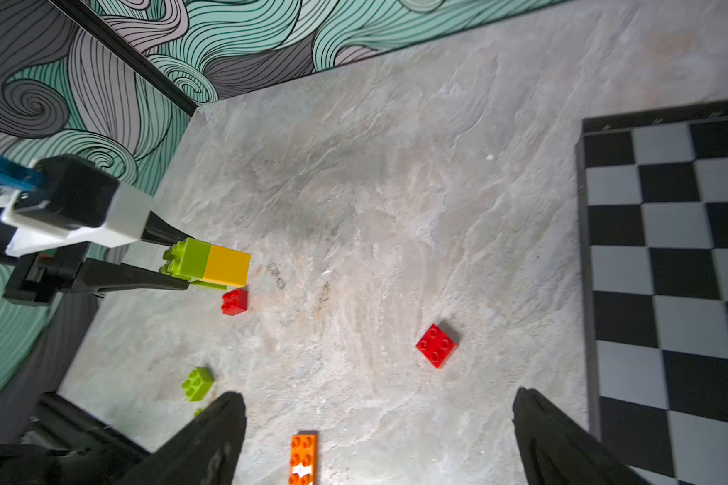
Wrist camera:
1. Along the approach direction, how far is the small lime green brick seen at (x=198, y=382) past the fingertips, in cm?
22.7 centimetres or so.
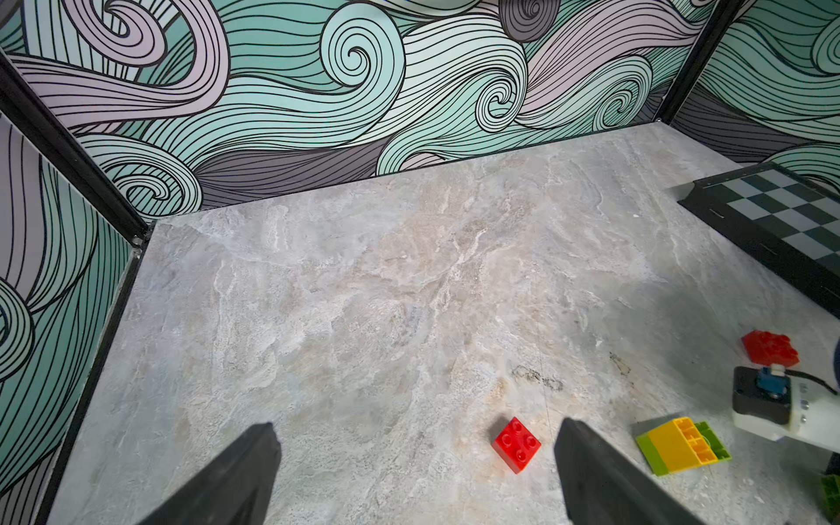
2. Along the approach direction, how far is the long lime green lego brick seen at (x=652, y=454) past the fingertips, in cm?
11.4 centimetres or so.
